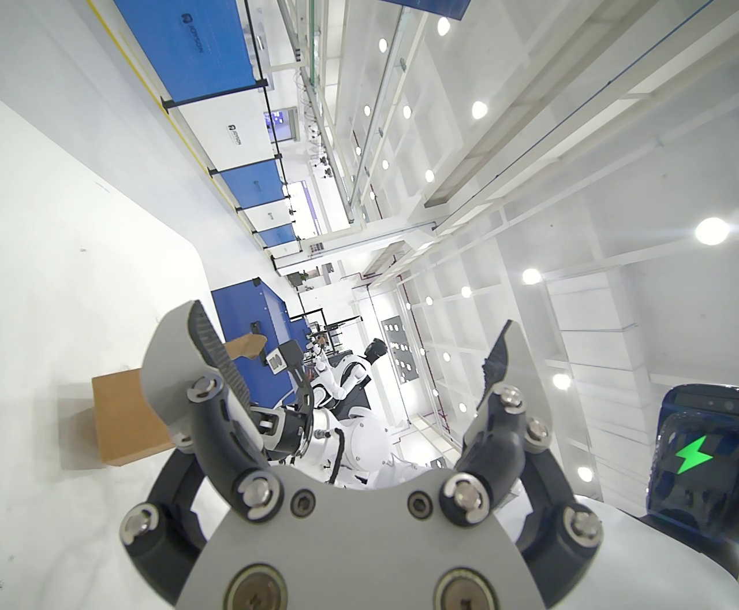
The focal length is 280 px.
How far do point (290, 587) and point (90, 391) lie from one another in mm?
374

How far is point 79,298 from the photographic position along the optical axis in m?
0.309

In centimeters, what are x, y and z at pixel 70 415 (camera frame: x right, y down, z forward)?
(-28.7, 10.2, 25.3)

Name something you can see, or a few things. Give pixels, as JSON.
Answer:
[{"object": "carton", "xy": [123, 416]}]

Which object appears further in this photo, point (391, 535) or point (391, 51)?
point (391, 51)

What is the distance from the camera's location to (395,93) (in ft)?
14.613

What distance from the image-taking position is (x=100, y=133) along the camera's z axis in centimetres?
151.3

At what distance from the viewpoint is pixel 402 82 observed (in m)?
4.269

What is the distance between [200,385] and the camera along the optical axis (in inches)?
3.11

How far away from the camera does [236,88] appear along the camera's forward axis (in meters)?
2.847

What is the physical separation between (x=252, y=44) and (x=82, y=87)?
187.0 centimetres

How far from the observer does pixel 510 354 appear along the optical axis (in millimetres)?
96

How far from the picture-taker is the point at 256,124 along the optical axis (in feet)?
11.273

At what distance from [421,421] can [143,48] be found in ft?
25.575

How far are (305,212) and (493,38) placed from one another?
14.202 ft

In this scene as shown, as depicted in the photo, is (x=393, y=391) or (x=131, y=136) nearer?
(x=131, y=136)

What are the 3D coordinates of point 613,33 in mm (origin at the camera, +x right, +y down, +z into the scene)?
(2294, -2526, 2120)

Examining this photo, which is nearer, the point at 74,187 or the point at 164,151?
the point at 74,187
